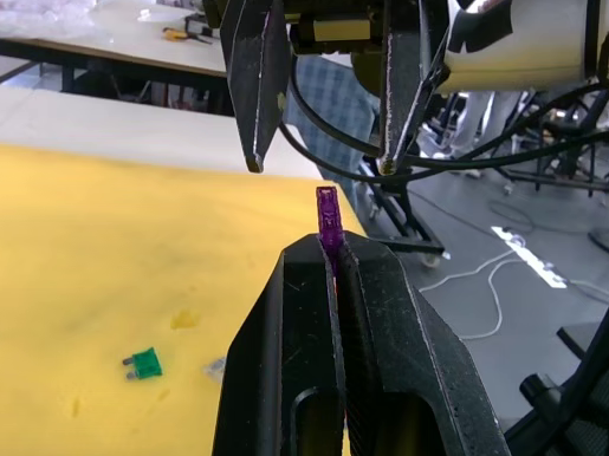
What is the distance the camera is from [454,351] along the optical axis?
0.07 meters

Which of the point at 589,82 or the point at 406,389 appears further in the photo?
the point at 589,82

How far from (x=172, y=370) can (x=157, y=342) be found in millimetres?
23

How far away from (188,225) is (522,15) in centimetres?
28.4

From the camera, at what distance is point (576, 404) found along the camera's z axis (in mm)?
624

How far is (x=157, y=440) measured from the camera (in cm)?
22.6

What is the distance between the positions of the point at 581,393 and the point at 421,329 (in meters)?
0.68

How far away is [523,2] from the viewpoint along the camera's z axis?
0.854 feet

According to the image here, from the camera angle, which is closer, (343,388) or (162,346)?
(343,388)

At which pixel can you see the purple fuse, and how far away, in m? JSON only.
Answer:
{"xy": [326, 219], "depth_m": 0.093}

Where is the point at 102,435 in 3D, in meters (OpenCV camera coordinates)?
(-0.098, 0.100, 0.222)

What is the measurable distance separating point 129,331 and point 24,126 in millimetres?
375

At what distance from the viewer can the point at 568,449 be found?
0.65 metres

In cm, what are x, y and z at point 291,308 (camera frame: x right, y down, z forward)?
(-0.2, 1.2, 6.8)

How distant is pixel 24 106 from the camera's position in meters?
0.57

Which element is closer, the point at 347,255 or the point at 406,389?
the point at 406,389

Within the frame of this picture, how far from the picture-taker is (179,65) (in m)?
0.95

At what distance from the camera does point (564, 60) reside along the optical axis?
0.843ft
